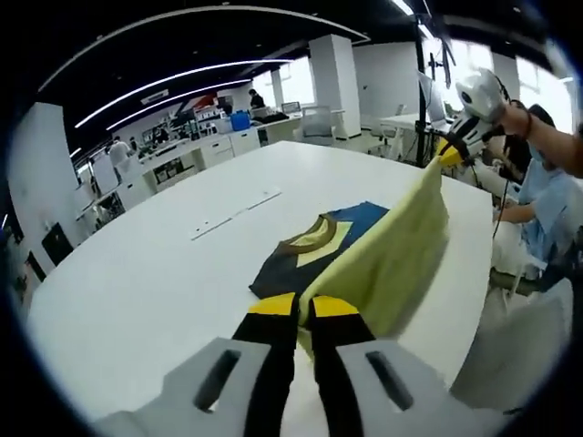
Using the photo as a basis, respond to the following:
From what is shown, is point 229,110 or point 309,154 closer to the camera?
point 309,154

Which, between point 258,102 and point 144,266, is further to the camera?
point 258,102

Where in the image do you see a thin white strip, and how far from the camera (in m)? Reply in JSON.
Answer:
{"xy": [235, 211], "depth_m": 0.520}

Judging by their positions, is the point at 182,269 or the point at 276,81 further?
the point at 276,81

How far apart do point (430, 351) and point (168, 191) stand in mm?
1071

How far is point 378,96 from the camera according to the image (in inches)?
155.96

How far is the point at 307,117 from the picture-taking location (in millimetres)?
2752

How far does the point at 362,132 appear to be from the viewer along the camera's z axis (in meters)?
4.591

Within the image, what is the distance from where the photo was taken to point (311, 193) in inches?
21.53

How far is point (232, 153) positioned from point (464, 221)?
2440mm

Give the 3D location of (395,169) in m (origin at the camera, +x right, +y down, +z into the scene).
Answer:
(0.345, -0.160, 0.620)

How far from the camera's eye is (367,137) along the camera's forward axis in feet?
13.539

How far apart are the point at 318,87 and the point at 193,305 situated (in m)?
4.920

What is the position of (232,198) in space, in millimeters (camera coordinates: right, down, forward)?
(-215, -49, 589)

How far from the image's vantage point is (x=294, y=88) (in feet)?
16.370

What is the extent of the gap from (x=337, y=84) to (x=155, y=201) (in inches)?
168.10

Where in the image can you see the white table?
(137, 281)

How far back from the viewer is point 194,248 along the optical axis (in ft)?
1.321

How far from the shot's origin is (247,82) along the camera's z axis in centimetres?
579.4
